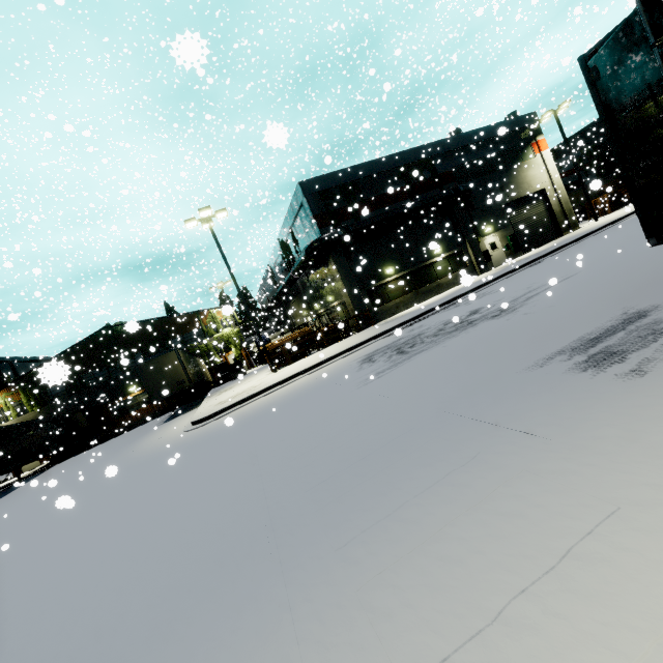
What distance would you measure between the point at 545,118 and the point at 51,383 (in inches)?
1476

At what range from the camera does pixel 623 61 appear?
13.3ft

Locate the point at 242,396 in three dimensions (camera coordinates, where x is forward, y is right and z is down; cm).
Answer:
(1535, -410, 300)

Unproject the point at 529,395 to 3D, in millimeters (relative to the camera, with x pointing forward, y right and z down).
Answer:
(4523, 2707, 869)

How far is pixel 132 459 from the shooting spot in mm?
13156

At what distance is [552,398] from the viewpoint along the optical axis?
4180 mm

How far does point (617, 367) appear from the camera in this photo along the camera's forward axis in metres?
4.23

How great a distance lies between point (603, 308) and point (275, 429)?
7732 millimetres

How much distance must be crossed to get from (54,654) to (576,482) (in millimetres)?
5401

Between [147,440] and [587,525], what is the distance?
724 inches

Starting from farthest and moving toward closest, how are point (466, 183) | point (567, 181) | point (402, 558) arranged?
point (567, 181) → point (466, 183) → point (402, 558)

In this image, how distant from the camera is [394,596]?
2434mm

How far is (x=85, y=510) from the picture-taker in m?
8.65

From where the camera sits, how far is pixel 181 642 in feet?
9.45

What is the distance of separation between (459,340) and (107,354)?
36009 mm

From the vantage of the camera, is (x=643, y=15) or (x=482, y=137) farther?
(x=482, y=137)

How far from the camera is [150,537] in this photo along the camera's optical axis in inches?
208

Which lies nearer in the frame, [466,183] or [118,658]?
[118,658]

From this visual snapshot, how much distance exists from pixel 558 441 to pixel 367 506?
2.08m

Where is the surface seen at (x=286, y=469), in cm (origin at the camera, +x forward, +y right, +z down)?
(558, -76, 233)

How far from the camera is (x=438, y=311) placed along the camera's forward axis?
1717 cm

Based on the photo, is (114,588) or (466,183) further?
(466,183)

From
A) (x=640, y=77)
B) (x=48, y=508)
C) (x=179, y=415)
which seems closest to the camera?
(x=640, y=77)
